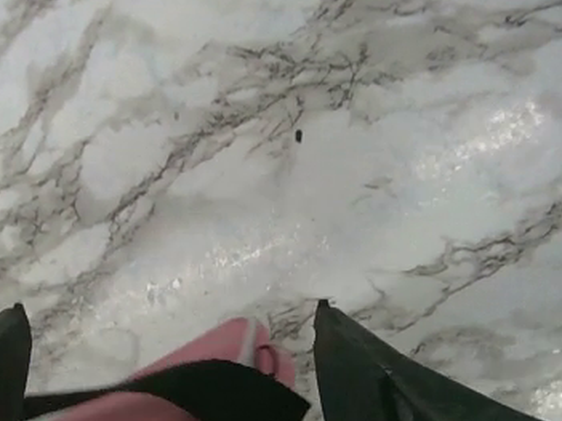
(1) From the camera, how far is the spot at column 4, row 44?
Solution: About 16.1 inches.
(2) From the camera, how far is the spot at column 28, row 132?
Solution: About 15.8 inches.
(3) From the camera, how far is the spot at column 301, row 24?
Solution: About 14.1 inches.
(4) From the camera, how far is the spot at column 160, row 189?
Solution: About 14.9 inches.
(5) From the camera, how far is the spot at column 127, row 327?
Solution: About 15.0 inches.
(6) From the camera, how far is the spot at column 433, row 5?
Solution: About 13.5 inches.
